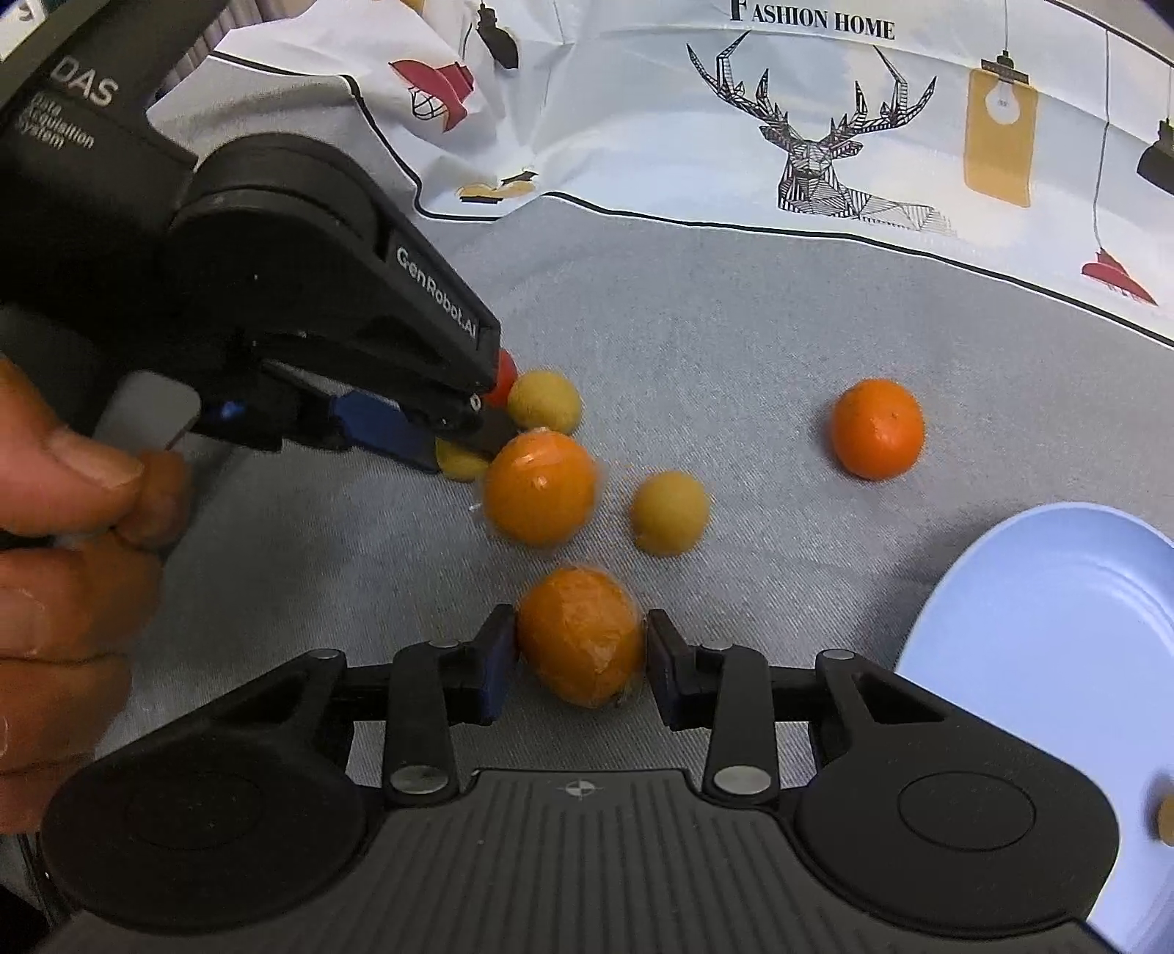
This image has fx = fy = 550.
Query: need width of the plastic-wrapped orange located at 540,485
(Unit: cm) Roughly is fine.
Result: 4
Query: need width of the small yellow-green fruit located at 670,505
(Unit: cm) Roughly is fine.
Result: 3
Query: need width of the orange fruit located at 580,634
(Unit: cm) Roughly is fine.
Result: 3
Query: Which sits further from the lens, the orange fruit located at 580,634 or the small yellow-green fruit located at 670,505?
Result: small yellow-green fruit
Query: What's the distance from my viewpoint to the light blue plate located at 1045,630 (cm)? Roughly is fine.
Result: 14
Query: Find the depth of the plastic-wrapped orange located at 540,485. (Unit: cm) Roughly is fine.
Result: 18
